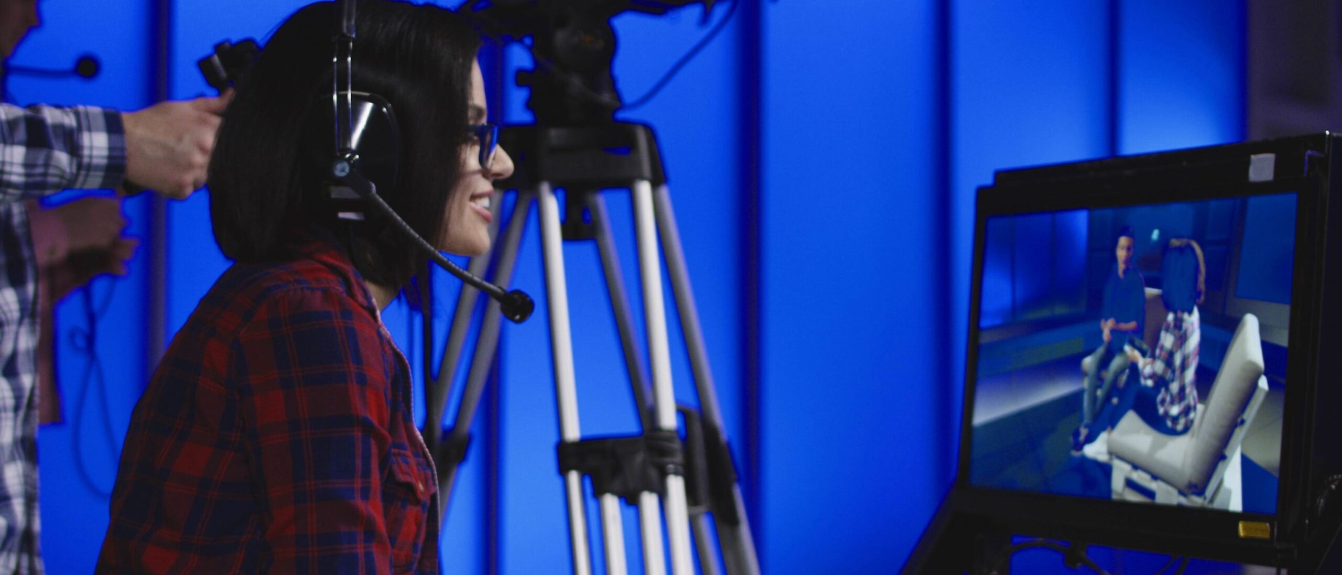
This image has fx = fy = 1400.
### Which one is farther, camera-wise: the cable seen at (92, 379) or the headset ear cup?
cable

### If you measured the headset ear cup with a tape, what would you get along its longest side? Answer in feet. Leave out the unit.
0.3

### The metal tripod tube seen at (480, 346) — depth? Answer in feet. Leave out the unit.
5.7

